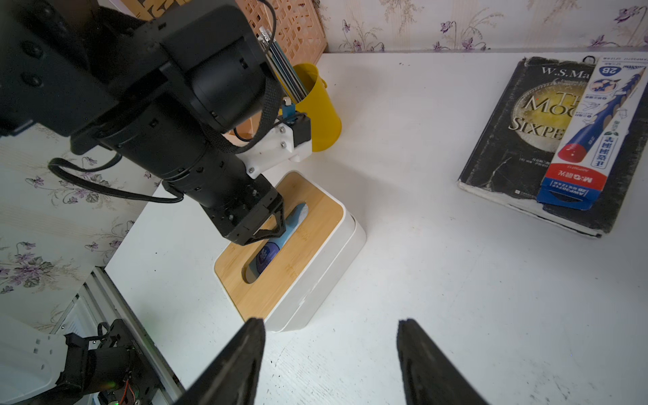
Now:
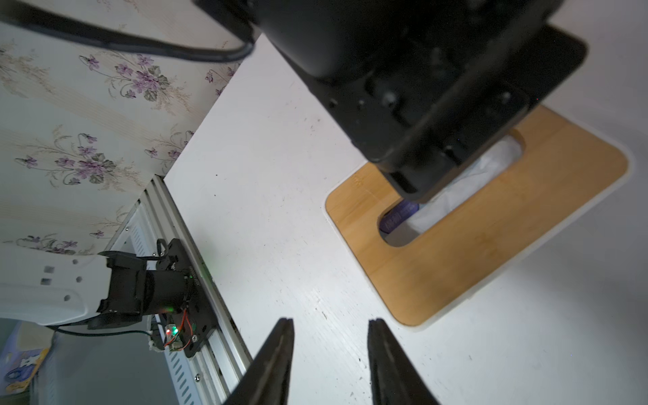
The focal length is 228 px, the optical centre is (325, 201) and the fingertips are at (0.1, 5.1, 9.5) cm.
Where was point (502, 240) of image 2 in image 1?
[296, 265]
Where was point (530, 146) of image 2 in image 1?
[310, 210]
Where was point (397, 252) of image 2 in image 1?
[250, 286]
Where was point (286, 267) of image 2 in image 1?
[216, 312]
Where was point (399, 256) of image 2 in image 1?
[251, 289]
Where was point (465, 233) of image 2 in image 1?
[281, 267]
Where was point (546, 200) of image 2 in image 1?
[314, 237]
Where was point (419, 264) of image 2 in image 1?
[260, 291]
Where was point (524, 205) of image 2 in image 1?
[306, 243]
